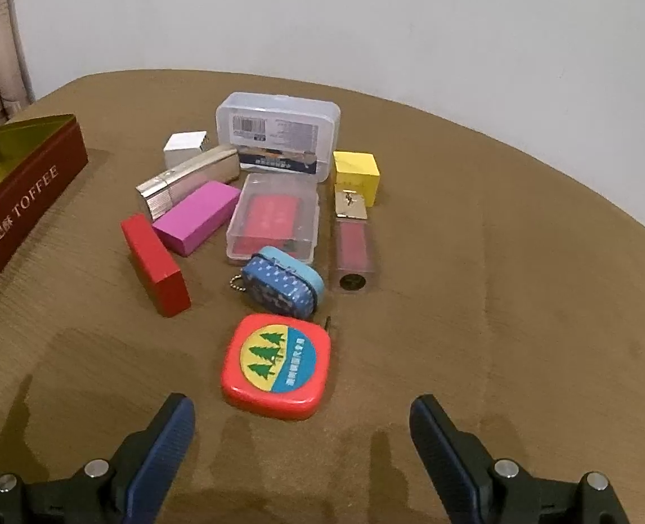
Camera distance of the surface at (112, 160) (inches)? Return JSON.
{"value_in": 10.2}

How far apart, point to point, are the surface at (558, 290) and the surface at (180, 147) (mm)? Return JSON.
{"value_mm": 293}

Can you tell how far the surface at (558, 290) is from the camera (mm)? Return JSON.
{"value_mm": 204}

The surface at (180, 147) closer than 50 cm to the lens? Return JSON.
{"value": true}

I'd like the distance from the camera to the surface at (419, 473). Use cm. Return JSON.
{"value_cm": 12.0}

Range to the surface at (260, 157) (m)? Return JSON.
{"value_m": 0.243}

